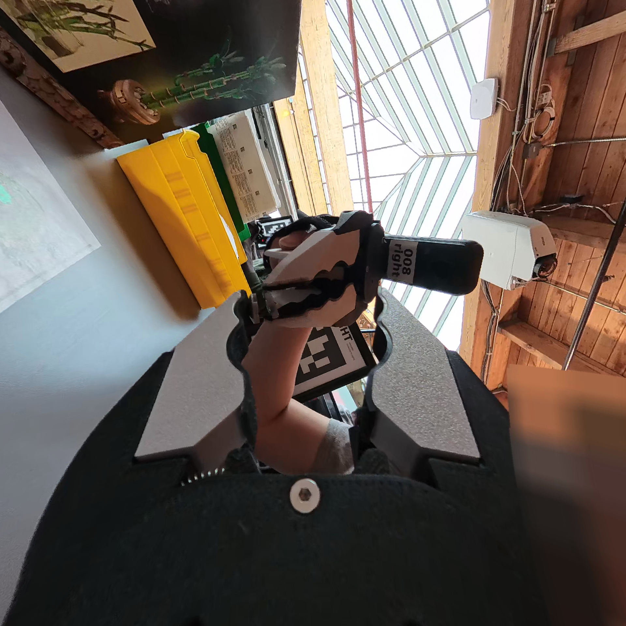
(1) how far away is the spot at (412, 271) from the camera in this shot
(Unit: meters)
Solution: 0.243 meters
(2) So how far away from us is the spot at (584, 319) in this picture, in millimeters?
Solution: 2031 millimeters
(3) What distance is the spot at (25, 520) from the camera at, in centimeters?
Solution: 12.9 centimeters
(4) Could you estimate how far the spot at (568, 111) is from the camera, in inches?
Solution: 81.8 inches
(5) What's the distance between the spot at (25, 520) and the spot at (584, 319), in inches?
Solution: 115.8 inches
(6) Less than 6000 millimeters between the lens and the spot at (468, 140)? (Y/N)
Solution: Y
